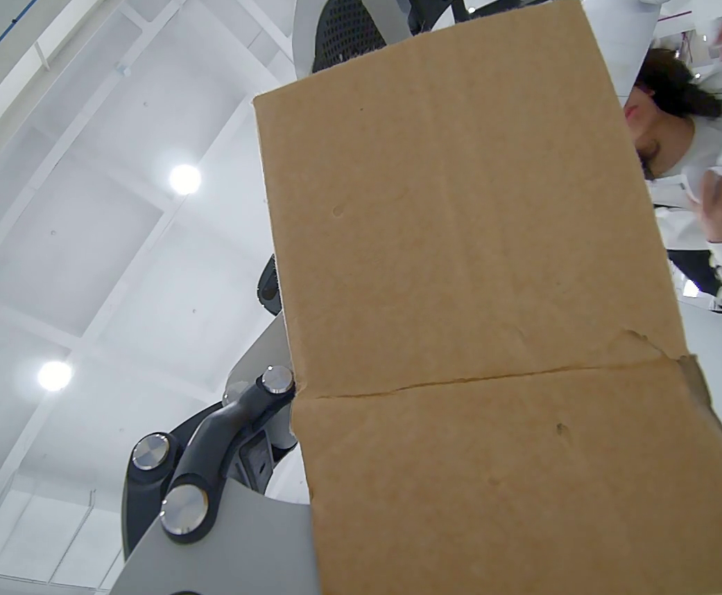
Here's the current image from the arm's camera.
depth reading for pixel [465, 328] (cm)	10.8
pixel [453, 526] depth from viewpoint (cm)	10.2
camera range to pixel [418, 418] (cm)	10.6
